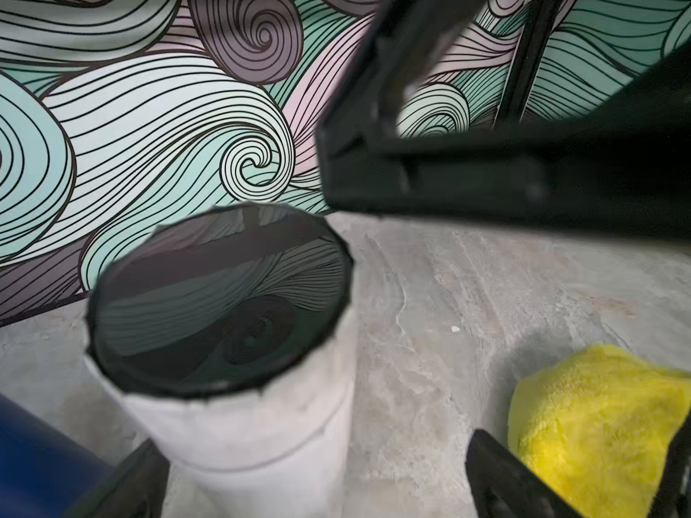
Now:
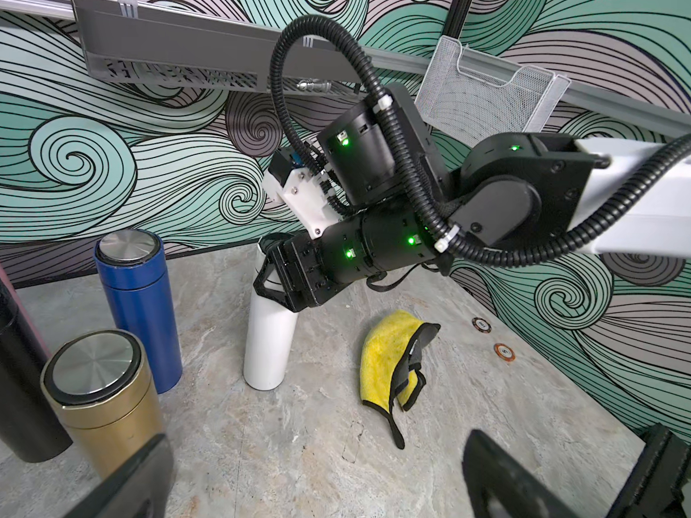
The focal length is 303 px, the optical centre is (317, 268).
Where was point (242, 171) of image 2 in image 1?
[247, 114]
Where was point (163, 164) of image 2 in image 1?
[109, 123]
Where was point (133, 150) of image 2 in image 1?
[49, 105]
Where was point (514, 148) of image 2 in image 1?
out of view
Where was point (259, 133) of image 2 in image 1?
[261, 37]
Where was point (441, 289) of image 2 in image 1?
[650, 273]
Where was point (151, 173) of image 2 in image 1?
[95, 141]
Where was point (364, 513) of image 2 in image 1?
out of view
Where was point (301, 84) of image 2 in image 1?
out of view
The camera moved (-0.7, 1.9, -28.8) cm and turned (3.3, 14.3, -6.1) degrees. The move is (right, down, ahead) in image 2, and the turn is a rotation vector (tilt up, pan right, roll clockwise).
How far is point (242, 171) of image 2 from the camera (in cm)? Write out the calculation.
Same point in image 1: (247, 114)
Lens distortion: small, but non-square pixels can throw off triangulation
Depth ~ 66.5 cm
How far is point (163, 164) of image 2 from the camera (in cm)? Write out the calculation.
Same point in image 1: (109, 123)
Lens distortion: small, but non-square pixels can throw off triangulation
Depth ~ 57.7 cm
